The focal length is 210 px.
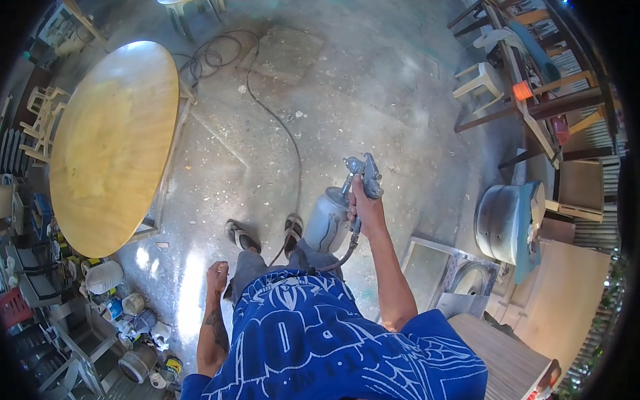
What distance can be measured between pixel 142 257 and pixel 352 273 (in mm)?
1469

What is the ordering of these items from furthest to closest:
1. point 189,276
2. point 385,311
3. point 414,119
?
point 414,119
point 189,276
point 385,311

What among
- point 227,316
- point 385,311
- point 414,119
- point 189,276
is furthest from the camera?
point 414,119

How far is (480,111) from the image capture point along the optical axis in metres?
1.448

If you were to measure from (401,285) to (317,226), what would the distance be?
0.815ft

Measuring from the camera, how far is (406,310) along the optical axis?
356 mm

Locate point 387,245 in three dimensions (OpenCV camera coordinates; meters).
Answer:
(0.132, 0.088, 0.392)

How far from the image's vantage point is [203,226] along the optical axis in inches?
45.89

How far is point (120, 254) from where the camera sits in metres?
0.980

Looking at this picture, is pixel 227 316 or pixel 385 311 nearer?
pixel 385 311

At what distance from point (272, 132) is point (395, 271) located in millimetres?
1094

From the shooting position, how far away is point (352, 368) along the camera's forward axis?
16.2 centimetres

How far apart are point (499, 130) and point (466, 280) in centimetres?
152.1

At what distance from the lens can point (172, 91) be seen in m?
0.597

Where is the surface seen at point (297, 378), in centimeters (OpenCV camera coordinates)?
(-2.0, 17.8, 15.6)

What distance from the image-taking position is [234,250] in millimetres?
1180

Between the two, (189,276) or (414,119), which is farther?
(414,119)

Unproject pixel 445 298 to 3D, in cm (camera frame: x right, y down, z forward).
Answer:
(65.8, 50.2, 87.8)

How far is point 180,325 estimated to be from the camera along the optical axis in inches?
44.57

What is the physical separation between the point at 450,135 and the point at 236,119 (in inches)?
60.92

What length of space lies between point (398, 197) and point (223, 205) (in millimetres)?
1129

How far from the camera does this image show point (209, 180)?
116.6cm

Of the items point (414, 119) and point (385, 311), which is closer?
point (385, 311)
